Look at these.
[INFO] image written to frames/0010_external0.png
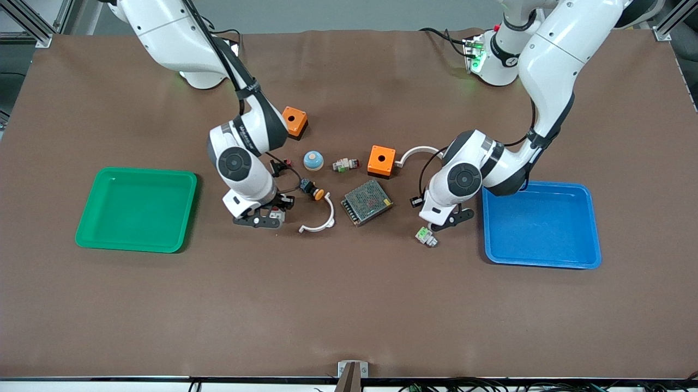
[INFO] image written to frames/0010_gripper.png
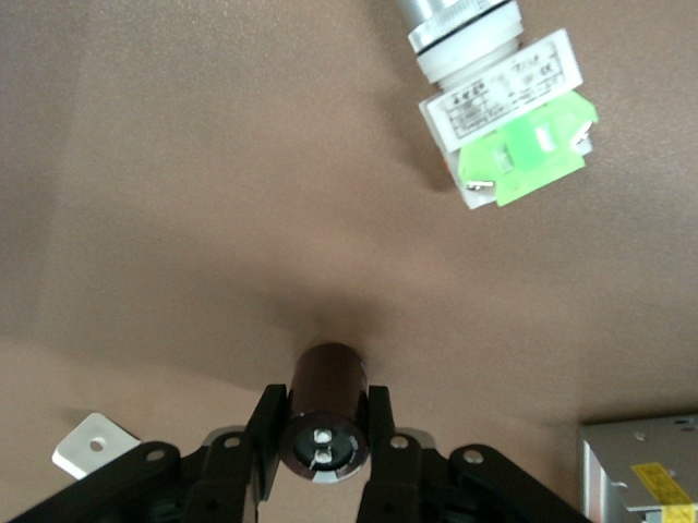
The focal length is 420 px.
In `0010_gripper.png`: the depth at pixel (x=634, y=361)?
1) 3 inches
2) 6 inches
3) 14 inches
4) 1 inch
2
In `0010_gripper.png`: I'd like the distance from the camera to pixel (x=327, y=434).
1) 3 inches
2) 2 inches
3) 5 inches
3
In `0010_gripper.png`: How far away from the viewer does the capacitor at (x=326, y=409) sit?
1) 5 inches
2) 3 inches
1
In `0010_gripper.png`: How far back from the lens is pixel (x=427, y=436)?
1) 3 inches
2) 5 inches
2
